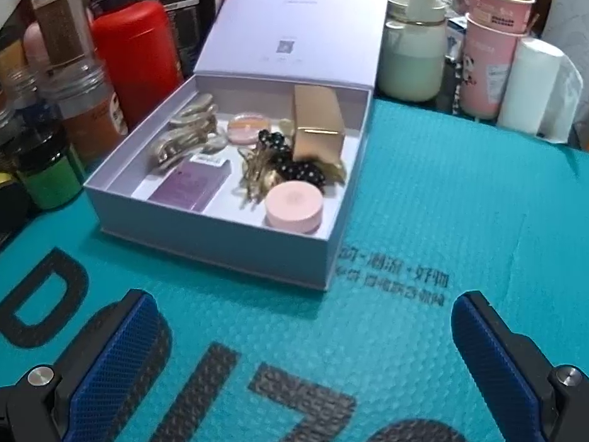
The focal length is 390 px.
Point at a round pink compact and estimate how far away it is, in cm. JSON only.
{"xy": [293, 205], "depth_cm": 32.9}
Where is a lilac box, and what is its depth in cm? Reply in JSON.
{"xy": [304, 9], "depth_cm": 46.1}
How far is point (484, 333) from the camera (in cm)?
8.9
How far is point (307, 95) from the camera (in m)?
0.399
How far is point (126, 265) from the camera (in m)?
0.310
